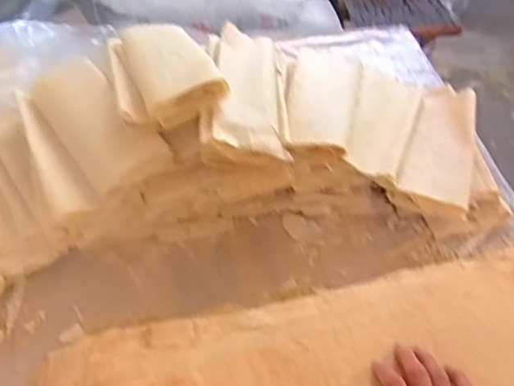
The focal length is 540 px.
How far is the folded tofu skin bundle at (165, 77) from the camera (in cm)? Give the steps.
Edges: (134, 26), (192, 118)
Real span ≈ 16.4 cm
Span in pixels = √((192 - 134)² + (118 - 26)²) = 109 px
Depth = focal length · real span / span in pixels = 540 · 16.4 / 109 = 81.2 cm
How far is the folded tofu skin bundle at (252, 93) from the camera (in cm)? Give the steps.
Edges: (226, 23), (250, 164)
Real span ≈ 21.1 cm
Span in pixels = √((250 - 226)² + (164 - 23)²) = 143 px
Depth = focal length · real span / span in pixels = 540 · 21.1 / 143 = 79.7 cm
